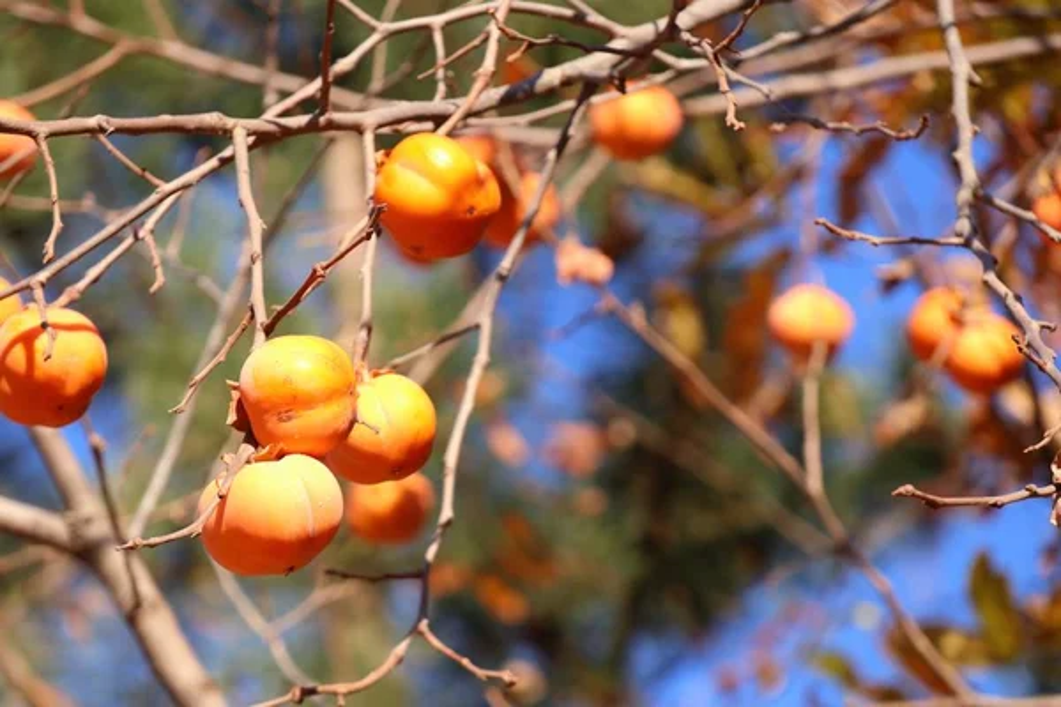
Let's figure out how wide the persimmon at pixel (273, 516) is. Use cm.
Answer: 6.4 cm
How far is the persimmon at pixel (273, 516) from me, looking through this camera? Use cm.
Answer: 77.9 cm
